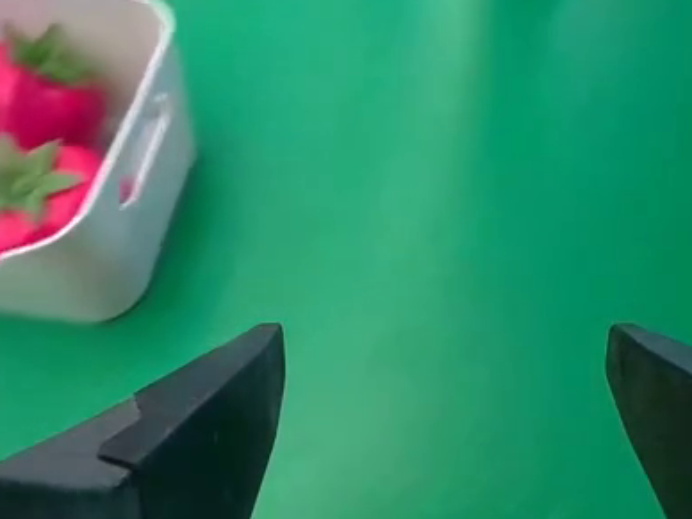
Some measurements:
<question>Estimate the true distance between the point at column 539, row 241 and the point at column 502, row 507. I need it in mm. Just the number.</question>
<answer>133</answer>
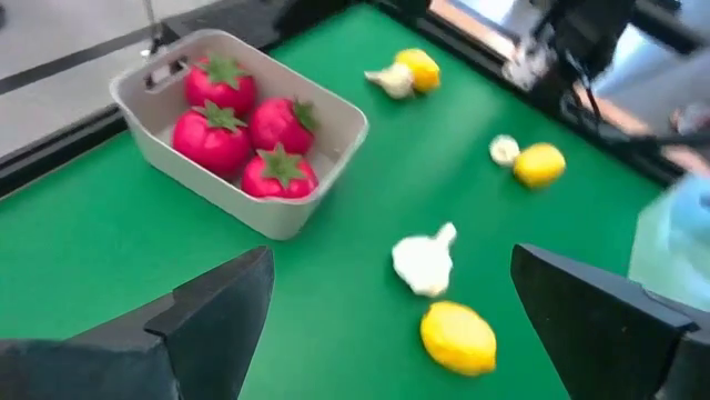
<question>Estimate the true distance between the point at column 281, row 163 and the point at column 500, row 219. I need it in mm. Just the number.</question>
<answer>281</answer>
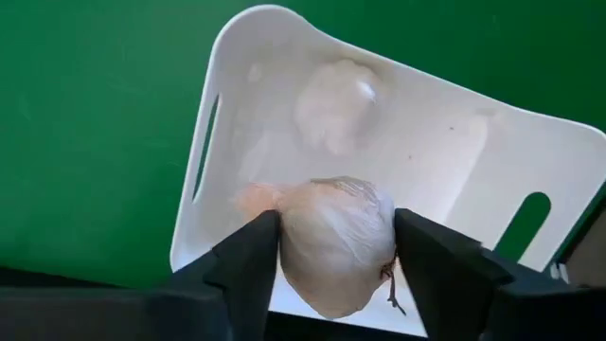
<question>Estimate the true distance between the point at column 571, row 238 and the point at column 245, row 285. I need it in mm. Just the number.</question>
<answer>325</answer>
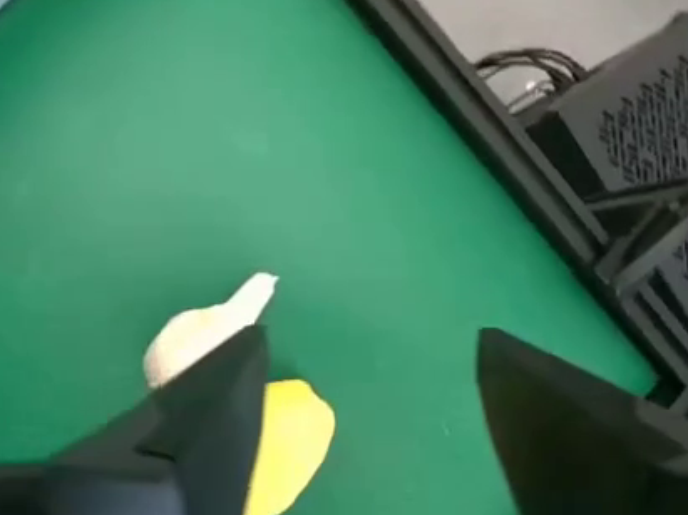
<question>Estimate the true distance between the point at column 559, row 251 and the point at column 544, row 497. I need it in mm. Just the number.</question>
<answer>233</answer>
